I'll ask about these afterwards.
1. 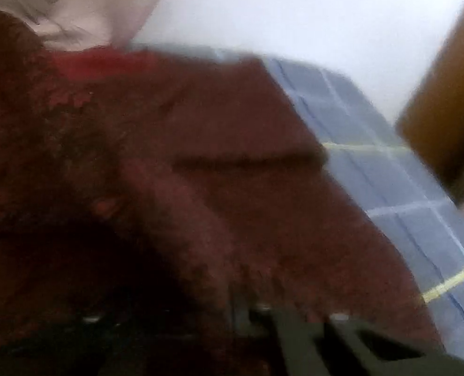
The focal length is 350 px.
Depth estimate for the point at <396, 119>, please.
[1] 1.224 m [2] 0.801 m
2

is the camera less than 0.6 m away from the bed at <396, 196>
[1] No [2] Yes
2

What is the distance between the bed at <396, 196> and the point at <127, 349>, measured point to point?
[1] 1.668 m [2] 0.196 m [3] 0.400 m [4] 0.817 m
3

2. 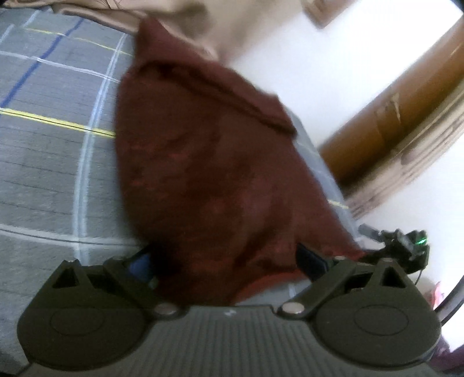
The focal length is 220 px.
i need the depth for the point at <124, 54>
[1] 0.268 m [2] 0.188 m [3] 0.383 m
1

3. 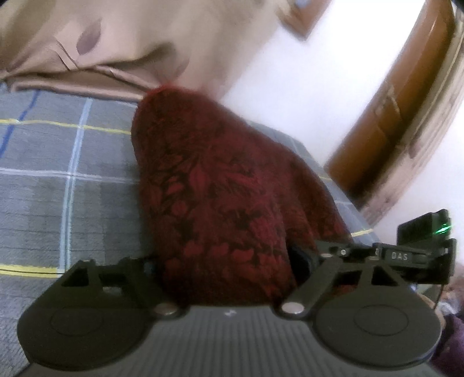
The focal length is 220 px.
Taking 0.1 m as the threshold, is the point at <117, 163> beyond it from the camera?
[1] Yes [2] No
1

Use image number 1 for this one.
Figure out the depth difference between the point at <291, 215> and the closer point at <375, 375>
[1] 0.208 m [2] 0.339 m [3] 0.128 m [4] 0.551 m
1

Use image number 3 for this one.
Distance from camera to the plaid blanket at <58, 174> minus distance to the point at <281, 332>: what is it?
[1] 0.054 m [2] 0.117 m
2

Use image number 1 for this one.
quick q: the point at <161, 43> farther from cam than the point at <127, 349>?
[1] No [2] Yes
2

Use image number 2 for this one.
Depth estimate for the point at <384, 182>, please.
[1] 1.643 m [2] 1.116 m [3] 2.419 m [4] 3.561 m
2

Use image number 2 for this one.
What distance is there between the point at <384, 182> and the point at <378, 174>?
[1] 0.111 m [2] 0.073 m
1

